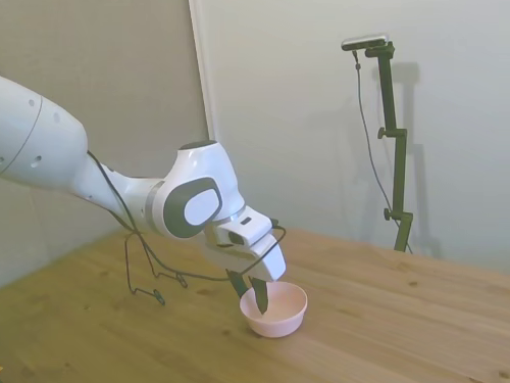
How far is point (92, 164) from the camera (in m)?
0.61
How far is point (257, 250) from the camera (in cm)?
65.5
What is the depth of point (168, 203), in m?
0.59
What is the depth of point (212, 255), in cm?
78.0
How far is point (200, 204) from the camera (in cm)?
61.4
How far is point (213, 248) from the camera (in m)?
0.77
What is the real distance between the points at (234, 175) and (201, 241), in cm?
17.8
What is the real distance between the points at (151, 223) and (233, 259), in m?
0.19
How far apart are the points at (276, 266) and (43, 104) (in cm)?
42.9
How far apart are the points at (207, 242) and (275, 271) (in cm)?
16.6
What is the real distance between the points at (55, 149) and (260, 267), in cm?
38.2
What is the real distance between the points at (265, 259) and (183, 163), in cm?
20.7
